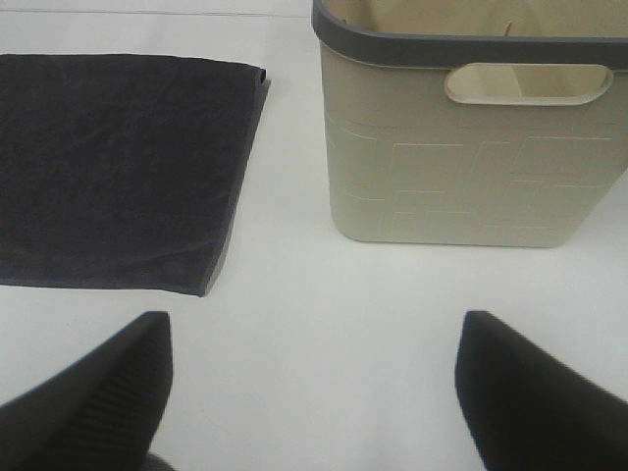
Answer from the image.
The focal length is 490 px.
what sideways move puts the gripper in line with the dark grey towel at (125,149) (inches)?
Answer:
7.4 in left
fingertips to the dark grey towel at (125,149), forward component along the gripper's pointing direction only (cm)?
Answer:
about 40.6 cm
